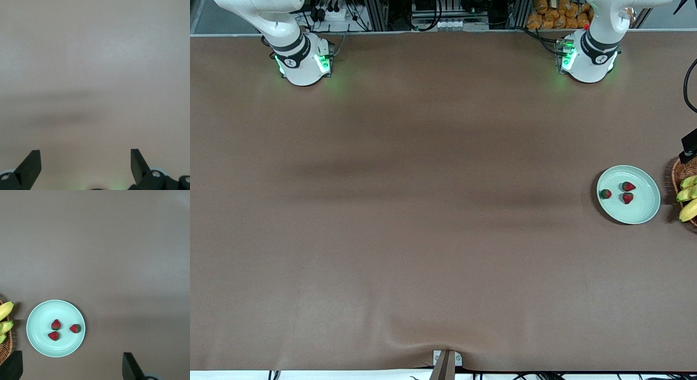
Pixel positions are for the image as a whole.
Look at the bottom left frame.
<question>Estimate the distance between the camera and the plate at (40, 315). (in metres) A rough figure will do. Leave out the unit.</question>
<answer>0.59</answer>
<question>Tell me how wide the plate at (40, 315) is. (in metres) A rough figure will do. Leave out the unit.</question>
<answer>0.20</answer>
